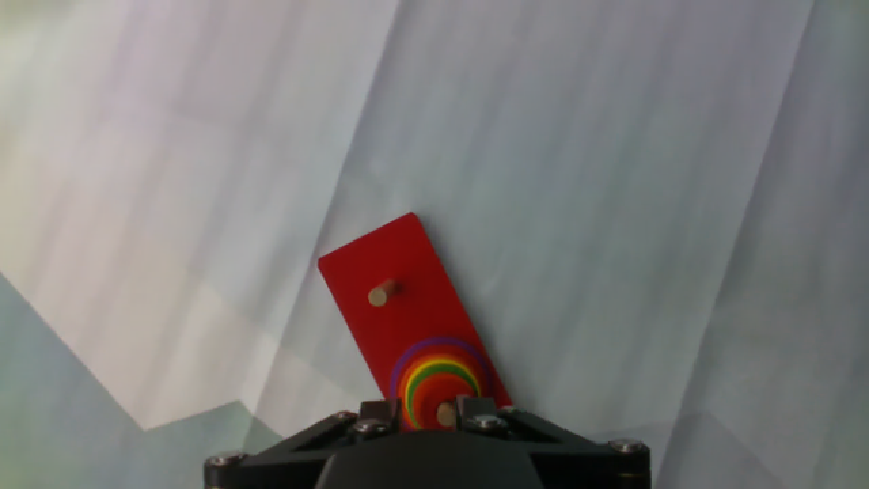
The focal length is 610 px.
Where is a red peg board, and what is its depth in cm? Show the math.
Position in the image: (390, 256)
Edge pixels: (363, 356), (462, 307)
Apparent size = sqrt((462 - 363)^2 + (356 - 307)^2) = 110 px
Real size ≈ 5.8 cm
Distance from the camera = focal length * real size / apparent size = 610 * 5.8 / 110 = 32.2 cm
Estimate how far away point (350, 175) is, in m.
0.334
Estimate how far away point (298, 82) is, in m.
0.334
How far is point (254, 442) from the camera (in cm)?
33.0
